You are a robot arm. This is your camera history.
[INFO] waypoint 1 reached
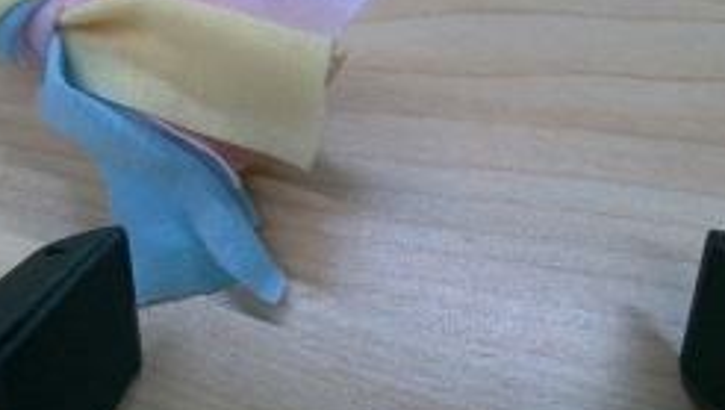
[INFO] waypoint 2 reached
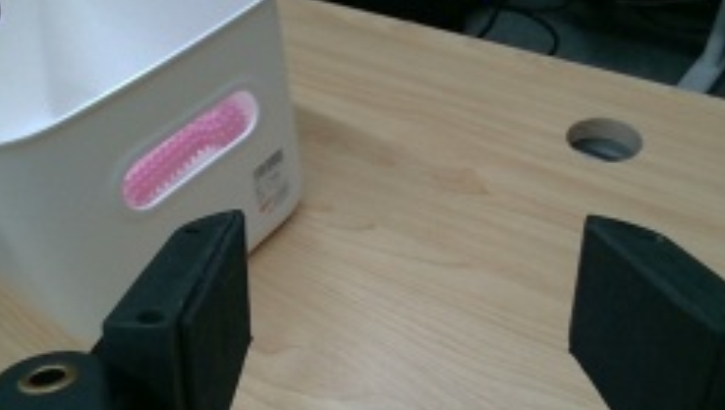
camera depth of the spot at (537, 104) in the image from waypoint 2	0.482 m
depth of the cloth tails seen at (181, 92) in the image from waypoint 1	0.088 m
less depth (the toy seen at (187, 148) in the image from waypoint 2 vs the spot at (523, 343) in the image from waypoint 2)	The spot at (523, 343) in the image from waypoint 2
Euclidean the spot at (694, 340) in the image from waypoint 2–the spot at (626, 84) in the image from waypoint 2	0.459 m
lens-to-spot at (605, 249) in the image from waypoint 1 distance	0.107 m
